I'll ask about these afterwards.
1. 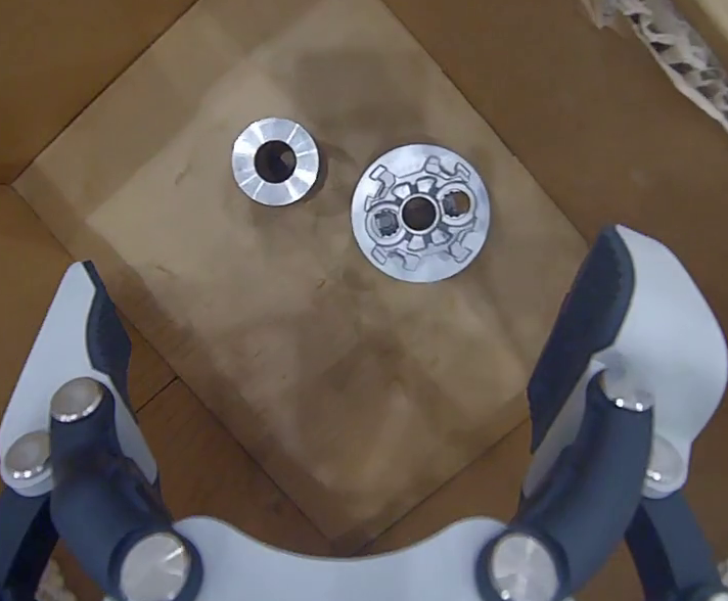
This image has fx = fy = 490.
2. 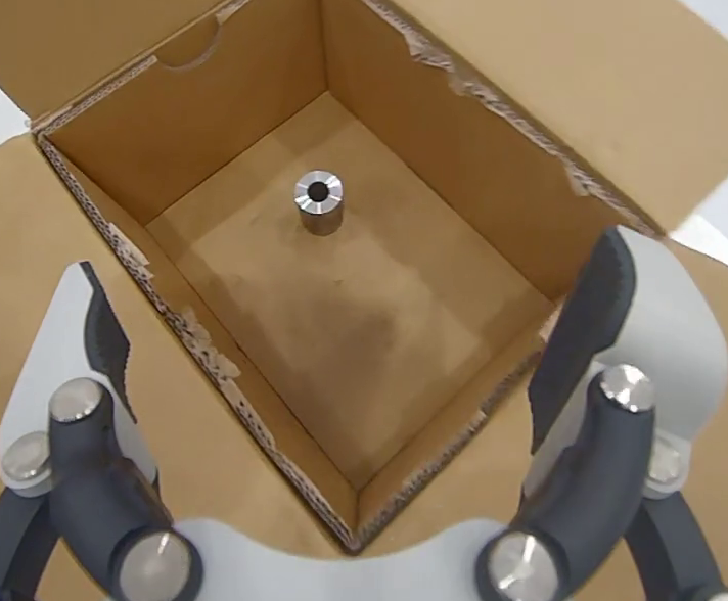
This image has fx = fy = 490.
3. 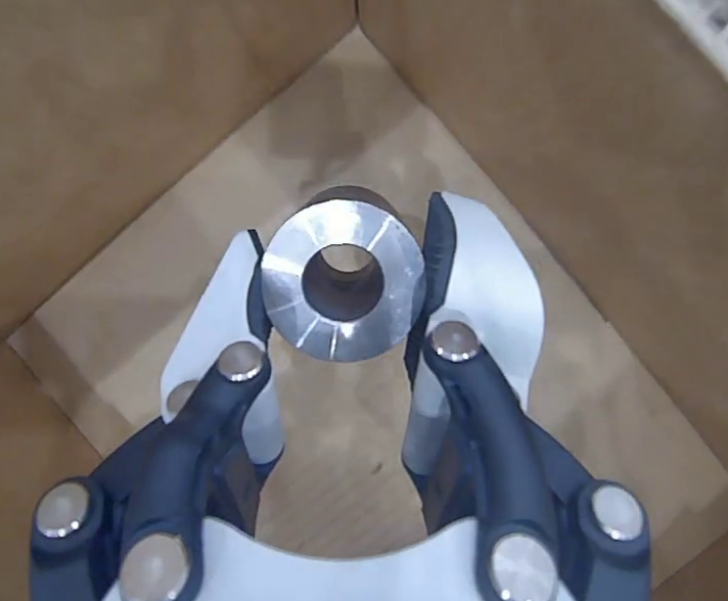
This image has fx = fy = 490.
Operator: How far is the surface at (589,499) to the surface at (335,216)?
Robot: about 66 millimeters
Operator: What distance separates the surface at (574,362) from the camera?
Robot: about 232 millimeters
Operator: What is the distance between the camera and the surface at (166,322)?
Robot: about 231 millimeters
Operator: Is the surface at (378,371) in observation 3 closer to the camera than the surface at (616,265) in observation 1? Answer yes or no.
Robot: no
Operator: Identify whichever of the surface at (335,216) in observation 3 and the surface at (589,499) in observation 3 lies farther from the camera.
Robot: the surface at (335,216) in observation 3
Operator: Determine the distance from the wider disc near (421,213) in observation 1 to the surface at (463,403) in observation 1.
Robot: about 120 millimeters
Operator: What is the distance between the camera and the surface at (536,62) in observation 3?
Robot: about 109 millimeters
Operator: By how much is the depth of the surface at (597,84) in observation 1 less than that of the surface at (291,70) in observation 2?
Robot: 270 millimeters
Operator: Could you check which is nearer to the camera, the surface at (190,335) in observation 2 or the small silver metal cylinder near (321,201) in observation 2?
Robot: the surface at (190,335) in observation 2
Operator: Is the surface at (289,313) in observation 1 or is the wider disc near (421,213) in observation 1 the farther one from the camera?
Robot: the surface at (289,313) in observation 1
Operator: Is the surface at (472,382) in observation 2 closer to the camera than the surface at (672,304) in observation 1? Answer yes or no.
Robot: no
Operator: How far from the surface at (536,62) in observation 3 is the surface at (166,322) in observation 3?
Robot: about 192 millimeters
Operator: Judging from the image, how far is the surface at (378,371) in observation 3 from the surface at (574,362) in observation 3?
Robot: about 89 millimeters
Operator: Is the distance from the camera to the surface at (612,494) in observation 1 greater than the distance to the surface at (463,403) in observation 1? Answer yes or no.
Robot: no
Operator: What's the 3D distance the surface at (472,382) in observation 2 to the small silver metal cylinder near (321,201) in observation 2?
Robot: about 184 millimeters
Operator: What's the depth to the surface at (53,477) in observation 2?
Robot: about 76 millimeters
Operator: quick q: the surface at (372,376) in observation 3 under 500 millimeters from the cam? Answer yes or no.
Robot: yes
